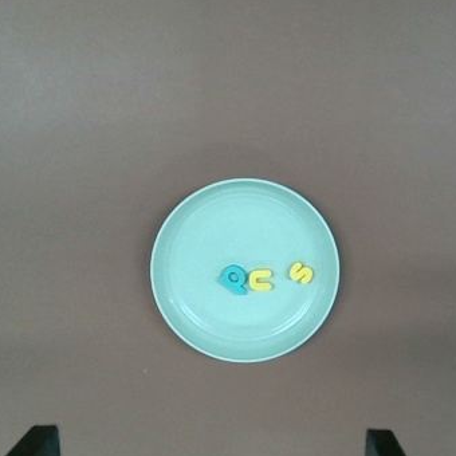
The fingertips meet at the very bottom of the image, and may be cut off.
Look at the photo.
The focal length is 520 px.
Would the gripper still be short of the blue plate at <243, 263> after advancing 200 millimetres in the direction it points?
Yes
